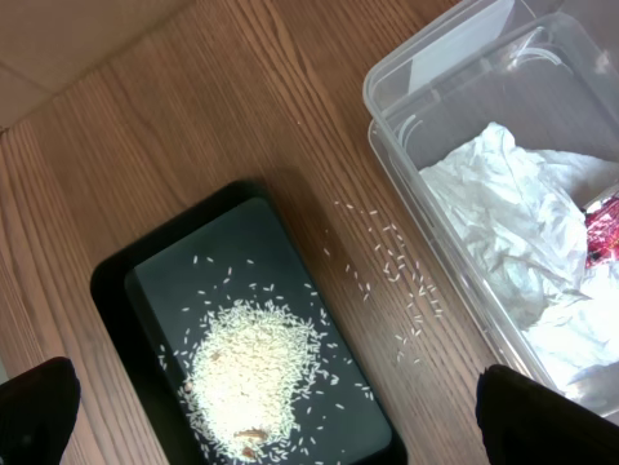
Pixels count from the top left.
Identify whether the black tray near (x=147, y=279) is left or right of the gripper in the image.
Left
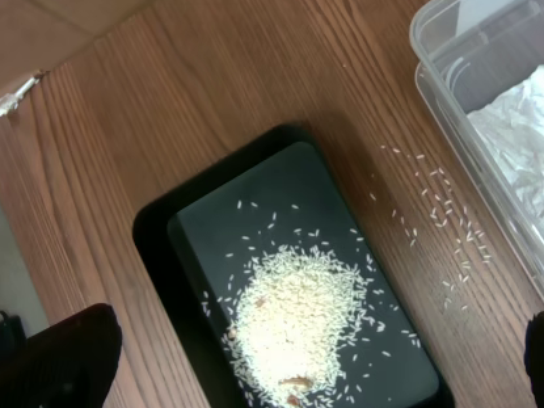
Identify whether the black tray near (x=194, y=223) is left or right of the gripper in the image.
Left
